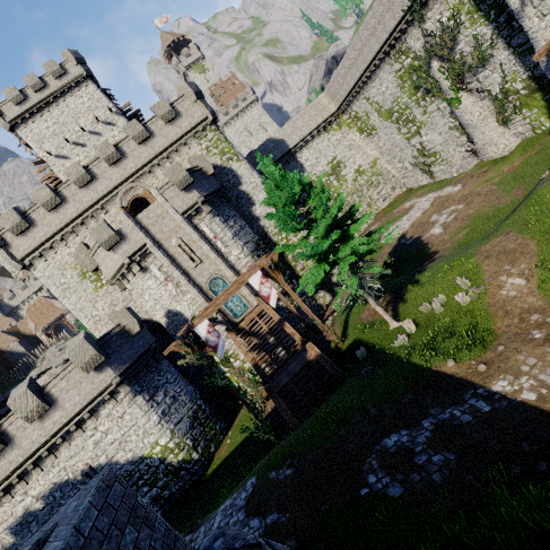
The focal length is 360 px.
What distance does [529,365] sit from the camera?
1096 centimetres

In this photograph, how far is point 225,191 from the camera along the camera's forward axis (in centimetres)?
3131

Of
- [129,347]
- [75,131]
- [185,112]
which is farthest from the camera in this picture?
[75,131]

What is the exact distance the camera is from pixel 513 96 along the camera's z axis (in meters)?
24.9

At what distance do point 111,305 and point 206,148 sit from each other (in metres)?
15.9

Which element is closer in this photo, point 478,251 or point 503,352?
point 503,352

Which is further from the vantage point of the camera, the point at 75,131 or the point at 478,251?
the point at 75,131

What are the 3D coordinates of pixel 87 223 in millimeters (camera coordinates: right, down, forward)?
(-15661, -4498, 30945)

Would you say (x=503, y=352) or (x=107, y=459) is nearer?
(x=503, y=352)

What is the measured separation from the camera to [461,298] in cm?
1579

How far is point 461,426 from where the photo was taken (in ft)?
34.3

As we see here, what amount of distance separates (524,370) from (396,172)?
1439 inches

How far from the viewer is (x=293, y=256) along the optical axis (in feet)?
109

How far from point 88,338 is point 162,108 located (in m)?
19.9

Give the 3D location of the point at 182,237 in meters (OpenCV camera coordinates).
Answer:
(-7.24, -3.05, 28.76)

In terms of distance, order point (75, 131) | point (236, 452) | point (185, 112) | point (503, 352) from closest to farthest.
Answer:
point (503, 352) → point (236, 452) → point (185, 112) → point (75, 131)

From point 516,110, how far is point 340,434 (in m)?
27.3

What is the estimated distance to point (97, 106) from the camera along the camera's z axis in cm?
4118

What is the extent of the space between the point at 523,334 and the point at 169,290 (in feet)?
76.8

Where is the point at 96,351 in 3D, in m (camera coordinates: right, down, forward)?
(-10.76, 4.54, 22.98)

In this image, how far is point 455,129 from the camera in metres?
31.0

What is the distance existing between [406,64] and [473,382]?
95.8ft

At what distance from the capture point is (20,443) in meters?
22.9
